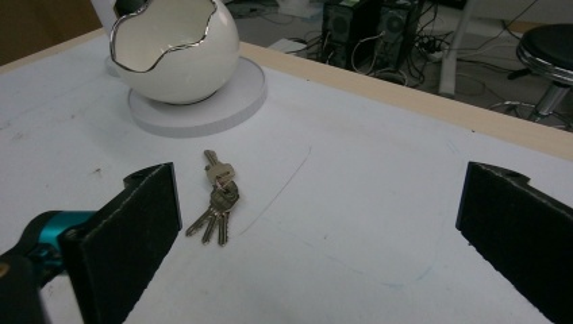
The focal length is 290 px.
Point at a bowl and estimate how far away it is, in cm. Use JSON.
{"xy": [175, 50], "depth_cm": 26.3}
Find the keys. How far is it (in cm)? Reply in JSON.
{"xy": [218, 196], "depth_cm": 24.6}
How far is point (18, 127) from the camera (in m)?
0.338
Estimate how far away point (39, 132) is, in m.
0.329
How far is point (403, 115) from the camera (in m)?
0.325
